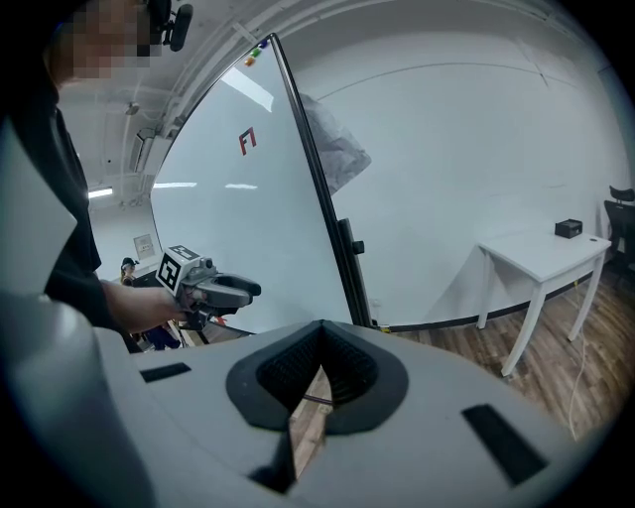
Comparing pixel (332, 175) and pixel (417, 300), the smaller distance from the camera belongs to pixel (332, 175).
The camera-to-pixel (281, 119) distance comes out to 9.8 inches.
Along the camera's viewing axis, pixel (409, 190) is 36.6 inches out.
